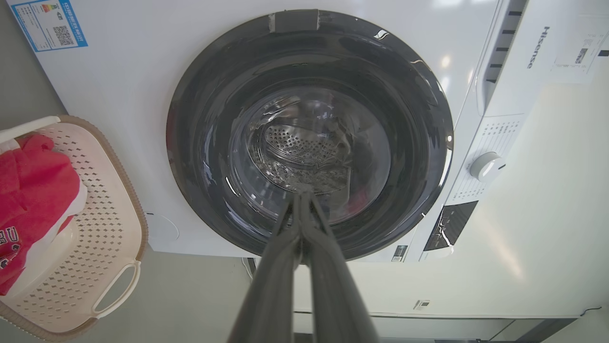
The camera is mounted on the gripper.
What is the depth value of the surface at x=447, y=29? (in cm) It's 28.6 cm away.
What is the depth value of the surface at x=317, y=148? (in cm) It's 44.2 cm away.
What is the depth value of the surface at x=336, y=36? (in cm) It's 28.7 cm away.
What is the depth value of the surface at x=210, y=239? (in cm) It's 58.1 cm away.
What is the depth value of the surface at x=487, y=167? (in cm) It's 38.3 cm away.
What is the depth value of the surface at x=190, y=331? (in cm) It's 82.7 cm away.
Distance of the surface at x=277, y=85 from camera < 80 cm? yes
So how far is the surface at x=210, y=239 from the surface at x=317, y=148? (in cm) I get 36.8 cm.
